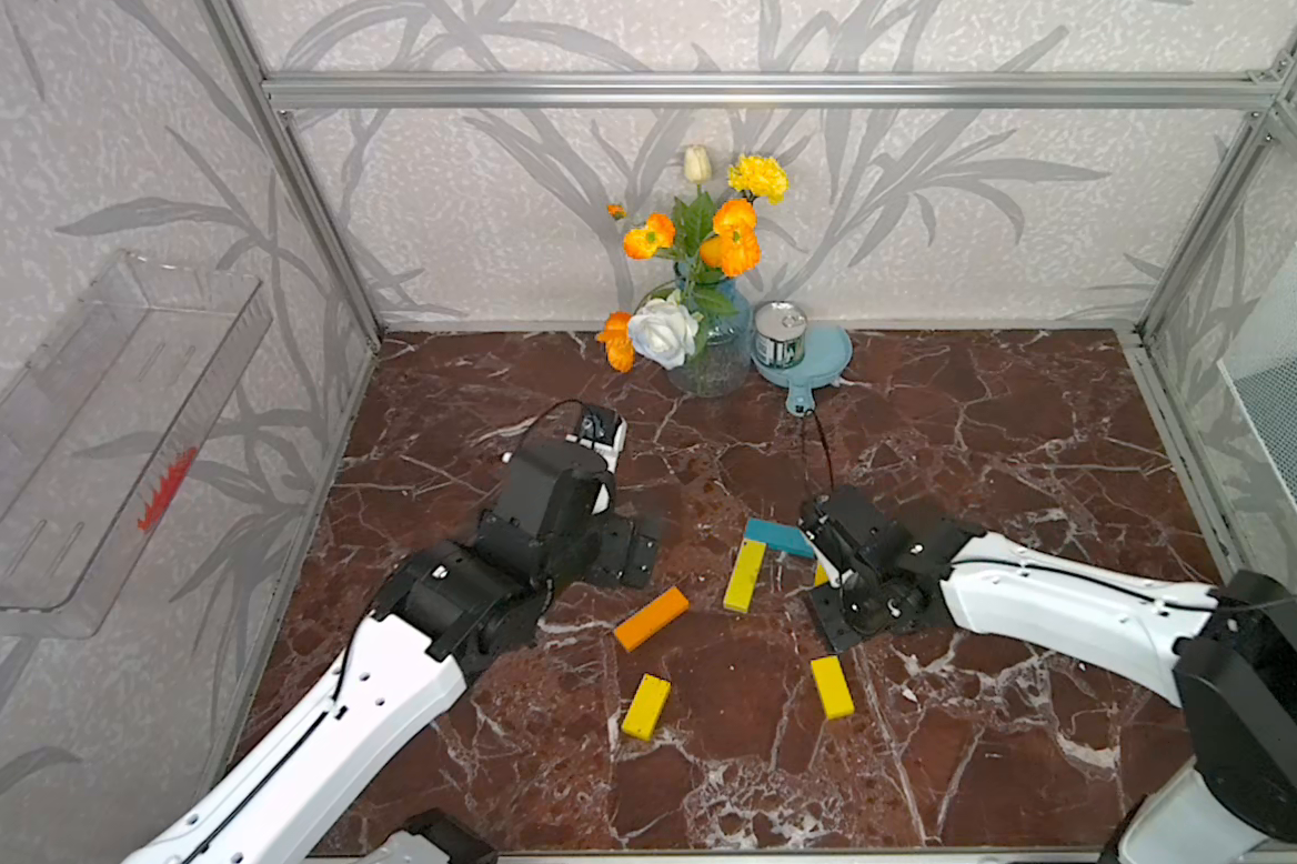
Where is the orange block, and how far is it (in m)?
(667, 609), 0.940 m
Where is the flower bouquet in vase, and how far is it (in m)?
(696, 324), 0.848 m
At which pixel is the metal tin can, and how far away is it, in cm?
(782, 327), 116.3 cm
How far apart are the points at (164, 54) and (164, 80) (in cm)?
2.6
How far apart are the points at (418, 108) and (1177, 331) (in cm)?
110.3
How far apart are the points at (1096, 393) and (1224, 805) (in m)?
0.742
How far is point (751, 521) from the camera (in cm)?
101.7
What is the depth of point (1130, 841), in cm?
63.5
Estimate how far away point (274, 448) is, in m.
1.029
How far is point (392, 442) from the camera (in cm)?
110.3
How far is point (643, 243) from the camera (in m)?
0.836
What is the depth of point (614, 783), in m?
0.826
